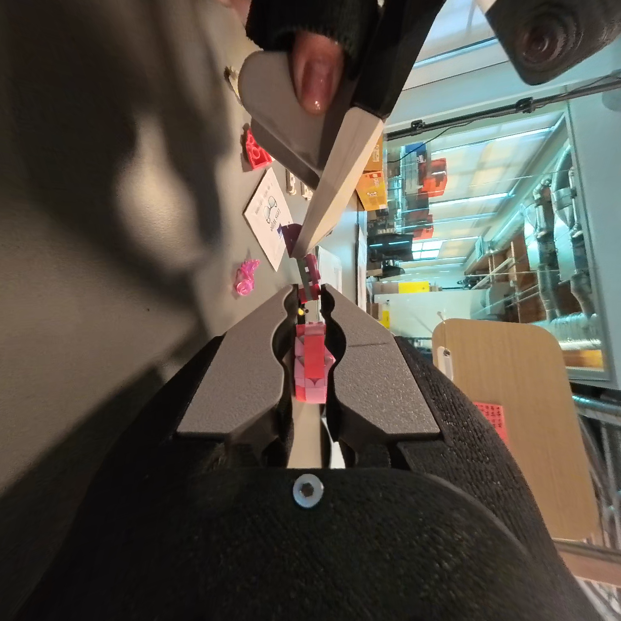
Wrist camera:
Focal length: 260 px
Find the real distance, not the image one, between the surface at <360, 348> and the surface at <464, 50>. Report lengths in meters. 3.93
Does the camera see the surface at <360, 348> at a greater distance than the surface at <453, 536>? Answer yes or no. yes
Estimate the distance from the camera to the surface at <510, 225>. Report lengths in meters. 4.78
Give me the direct distance from the surface at <453, 536> to the surface at <510, 225>. Report lengths in meters. 6.18
I want to know how far the surface at <507, 376> is from the camera. Report lengths in meters. 0.47
i need the depth for the surface at <464, 50>
Report lengths in meters. 2.60
